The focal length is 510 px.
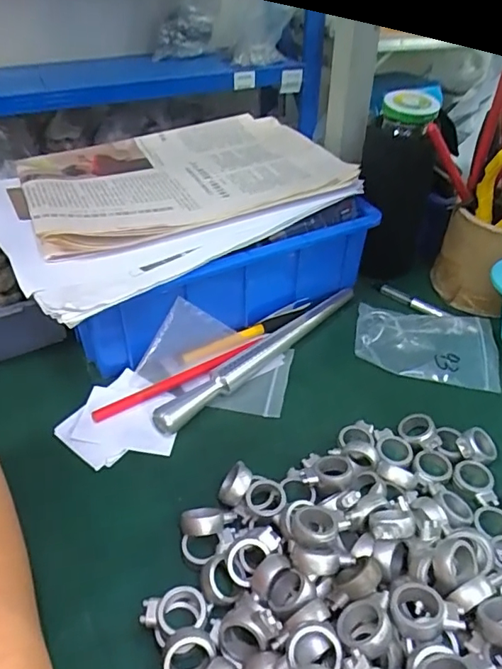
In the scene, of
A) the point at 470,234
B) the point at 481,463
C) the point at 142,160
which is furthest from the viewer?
the point at 142,160

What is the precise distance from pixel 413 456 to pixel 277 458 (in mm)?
96

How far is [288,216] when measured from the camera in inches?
17.09

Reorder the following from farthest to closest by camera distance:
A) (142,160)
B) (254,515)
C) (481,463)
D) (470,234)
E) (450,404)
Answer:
(142,160) → (470,234) → (450,404) → (481,463) → (254,515)

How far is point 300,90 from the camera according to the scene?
5.249 feet

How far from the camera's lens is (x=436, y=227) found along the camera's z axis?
1.696 feet

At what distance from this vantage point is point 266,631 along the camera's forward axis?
0.253 m

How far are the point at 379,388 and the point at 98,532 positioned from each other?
23.4 cm

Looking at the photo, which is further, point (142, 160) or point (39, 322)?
point (142, 160)

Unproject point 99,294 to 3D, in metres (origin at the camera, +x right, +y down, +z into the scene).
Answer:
(-0.108, -0.029, 0.365)

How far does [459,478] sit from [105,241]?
317 millimetres

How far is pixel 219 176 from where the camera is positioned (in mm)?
475

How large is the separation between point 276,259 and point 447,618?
0.285 metres

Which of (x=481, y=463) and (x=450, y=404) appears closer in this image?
(x=481, y=463)

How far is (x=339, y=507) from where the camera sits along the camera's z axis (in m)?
0.311

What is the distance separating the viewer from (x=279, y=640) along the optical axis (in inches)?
9.95

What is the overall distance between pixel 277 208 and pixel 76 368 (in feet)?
0.730

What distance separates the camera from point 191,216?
427mm

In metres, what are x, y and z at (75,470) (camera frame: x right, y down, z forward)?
(-0.125, 0.098, 0.365)

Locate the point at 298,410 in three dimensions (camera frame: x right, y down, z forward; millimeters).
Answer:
(37, 60, 399)

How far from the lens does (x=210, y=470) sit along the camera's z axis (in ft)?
1.163

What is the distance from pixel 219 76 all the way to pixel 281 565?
1.836 m

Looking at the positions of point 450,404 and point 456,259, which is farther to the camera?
point 456,259
